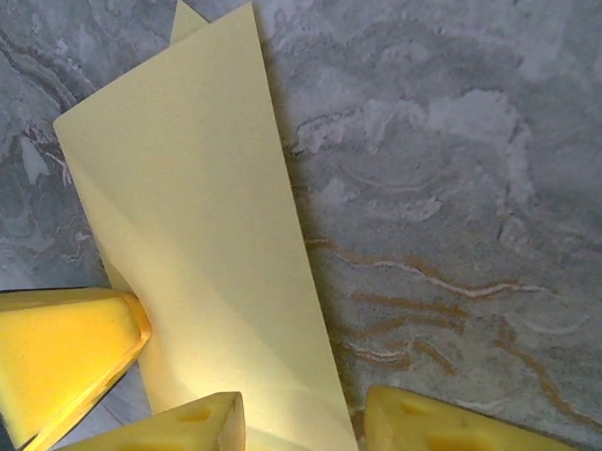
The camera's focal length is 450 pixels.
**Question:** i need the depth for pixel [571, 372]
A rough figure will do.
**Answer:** Around 7 centimetres.

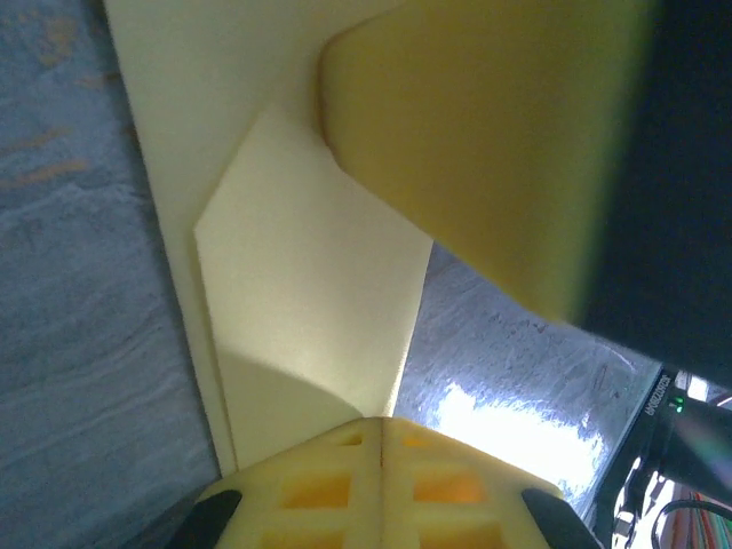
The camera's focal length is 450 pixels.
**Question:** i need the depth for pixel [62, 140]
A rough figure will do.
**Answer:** Around 5 centimetres.

